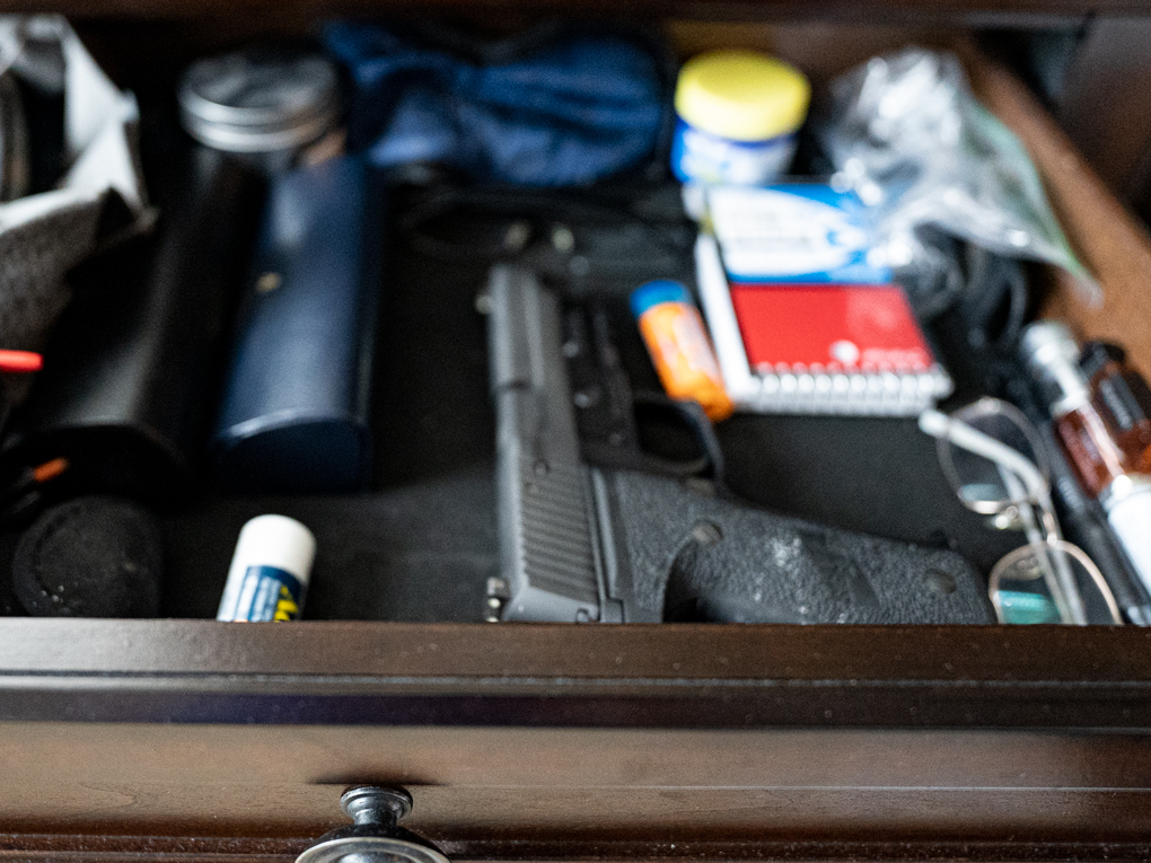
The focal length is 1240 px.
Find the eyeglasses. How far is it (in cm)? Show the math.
Position in the image: (1024, 503)
Edges: (965, 407), (1073, 622)
Span in the image = sqrt((1073 - 965)^2 + (622 - 407)^2) = 241 px
True span ≈ 7.5 cm
Depth = focal length * true span / span in the image = 1240 * 7.5 / 241 = 38.6 cm
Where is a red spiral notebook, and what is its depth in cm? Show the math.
Position in the image: (817, 345)
Edges: (705, 315), (949, 382)
Span in the image = sqrt((949 - 705)^2 + (382 - 315)^2) = 253 px
True span ≈ 8.5 cm
Depth = focal length * true span / span in the image = 1240 * 8.5 / 253 = 41.7 cm
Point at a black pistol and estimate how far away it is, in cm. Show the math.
Position in the image: (665, 513)
Edges: (499, 429), (990, 622)
Span in the image = sqrt((990 - 499)^2 + (622 - 429)^2) = 528 px
True span ≈ 14.9 cm
Depth = focal length * true span / span in the image = 1240 * 14.9 / 528 = 35.0 cm
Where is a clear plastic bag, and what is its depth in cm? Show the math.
Position in the image: (939, 164)
Edges: (837, 79), (1095, 285)
Span in the image = sqrt((1095 - 837)^2 + (285 - 79)^2) = 330 px
True span ≈ 12.0 cm
Depth = focal length * true span / span in the image = 1240 * 12.0 / 330 = 45.1 cm
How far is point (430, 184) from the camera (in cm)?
49.9
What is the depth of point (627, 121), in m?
0.491
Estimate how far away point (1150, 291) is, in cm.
38.0
